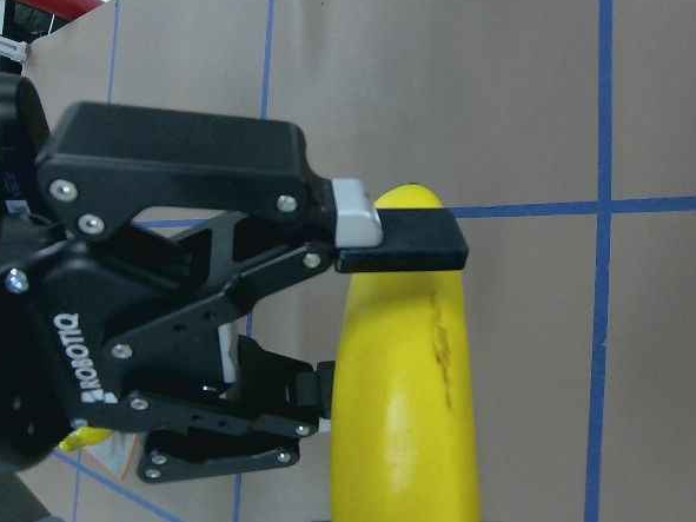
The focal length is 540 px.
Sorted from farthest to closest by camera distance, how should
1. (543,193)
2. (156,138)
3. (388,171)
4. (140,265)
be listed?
1. (388,171)
2. (543,193)
3. (140,265)
4. (156,138)

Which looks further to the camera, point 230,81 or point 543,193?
point 230,81

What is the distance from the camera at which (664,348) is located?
0.377 m

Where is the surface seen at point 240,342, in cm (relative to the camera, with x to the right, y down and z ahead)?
(-4.3, 3.3, 22.1)

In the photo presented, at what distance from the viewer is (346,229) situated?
160 millimetres

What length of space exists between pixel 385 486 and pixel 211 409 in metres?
0.070

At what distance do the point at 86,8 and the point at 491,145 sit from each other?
39.77 inches

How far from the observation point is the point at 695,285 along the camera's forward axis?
0.368 meters

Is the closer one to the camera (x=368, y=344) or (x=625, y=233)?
(x=368, y=344)

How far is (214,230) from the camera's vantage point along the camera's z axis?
0.602 ft

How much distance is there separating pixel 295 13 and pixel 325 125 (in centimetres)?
15.5

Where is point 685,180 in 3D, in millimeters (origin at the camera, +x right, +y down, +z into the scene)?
(238, -56, 375)

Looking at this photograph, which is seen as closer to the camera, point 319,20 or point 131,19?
point 319,20

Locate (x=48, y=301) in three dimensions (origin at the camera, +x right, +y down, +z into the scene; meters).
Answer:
(-0.089, 0.012, 0.163)

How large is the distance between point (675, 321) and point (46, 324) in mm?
382

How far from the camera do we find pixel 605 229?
408mm

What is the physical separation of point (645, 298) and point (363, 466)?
0.307 m

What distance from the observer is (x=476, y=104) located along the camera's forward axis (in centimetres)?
48.4

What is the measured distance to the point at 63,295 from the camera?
0.163 meters

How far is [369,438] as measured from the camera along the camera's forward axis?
0.169 metres

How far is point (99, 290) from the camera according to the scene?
0.163m

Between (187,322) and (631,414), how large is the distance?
34.8 cm

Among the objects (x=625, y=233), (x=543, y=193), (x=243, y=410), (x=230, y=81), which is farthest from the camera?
(x=230, y=81)
